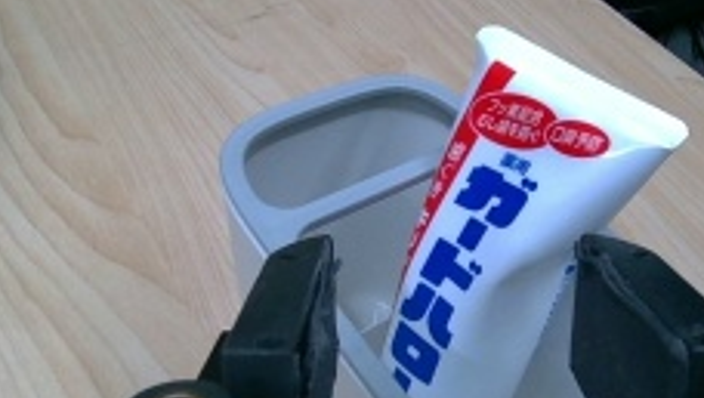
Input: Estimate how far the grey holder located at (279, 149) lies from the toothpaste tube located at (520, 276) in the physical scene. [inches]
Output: About 3.0 inches.
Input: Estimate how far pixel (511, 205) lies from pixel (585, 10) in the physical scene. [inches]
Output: About 14.2 inches.
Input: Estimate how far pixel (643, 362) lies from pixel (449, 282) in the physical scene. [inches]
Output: About 3.2 inches.
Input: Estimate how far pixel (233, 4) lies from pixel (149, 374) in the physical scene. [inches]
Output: About 9.9 inches.
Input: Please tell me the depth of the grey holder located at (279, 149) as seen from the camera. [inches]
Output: About 7.4 inches.
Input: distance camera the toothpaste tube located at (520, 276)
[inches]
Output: About 5.8 inches.
